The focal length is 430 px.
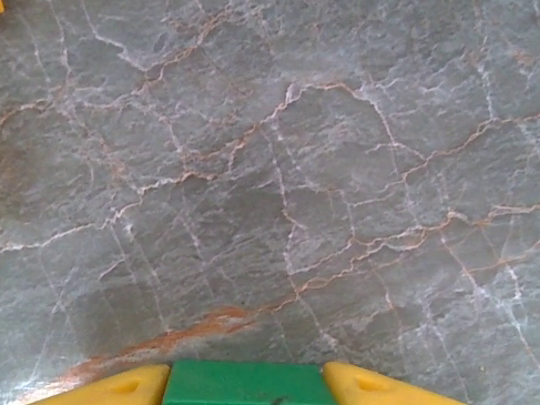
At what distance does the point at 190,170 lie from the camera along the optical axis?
9.0 centimetres

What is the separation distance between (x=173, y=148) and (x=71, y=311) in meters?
0.040

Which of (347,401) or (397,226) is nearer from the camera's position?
(347,401)

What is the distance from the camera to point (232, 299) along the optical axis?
0.301 feet

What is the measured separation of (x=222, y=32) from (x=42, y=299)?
0.220ft

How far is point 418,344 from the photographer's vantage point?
0.097 m

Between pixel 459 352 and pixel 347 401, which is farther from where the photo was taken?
pixel 459 352

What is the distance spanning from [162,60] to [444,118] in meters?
0.061

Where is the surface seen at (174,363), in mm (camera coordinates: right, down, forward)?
(-20, 34, 89)

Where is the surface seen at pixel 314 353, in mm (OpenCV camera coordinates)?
(10, 33, 94)

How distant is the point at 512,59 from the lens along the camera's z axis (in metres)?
0.098

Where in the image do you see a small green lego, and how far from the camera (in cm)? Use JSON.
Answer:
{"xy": [247, 402], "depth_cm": 7.3}

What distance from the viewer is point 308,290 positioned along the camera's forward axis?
0.307ft

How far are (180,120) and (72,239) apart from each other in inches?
1.31

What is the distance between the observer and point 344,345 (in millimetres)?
95

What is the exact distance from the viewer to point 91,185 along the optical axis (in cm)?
8.8

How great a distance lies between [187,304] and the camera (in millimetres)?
91
